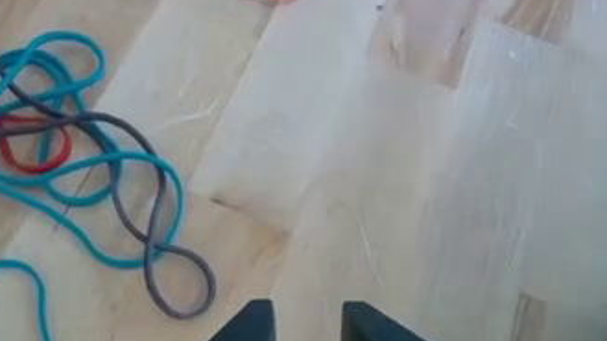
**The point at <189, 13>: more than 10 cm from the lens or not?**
yes

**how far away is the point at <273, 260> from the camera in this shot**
Roughly 21.4 cm.

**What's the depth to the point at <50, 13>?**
Maybe 24.7 cm.

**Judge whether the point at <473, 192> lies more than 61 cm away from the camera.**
no

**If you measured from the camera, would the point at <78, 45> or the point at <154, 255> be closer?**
The nearer one is the point at <154, 255>.

